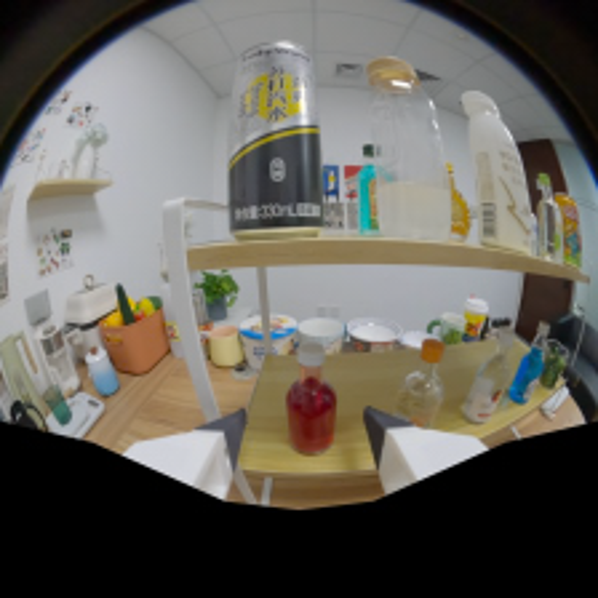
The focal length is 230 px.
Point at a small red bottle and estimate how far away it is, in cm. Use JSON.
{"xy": [311, 399], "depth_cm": 15.0}
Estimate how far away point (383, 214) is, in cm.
12.7
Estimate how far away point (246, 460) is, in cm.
15.8
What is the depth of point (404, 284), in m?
1.916
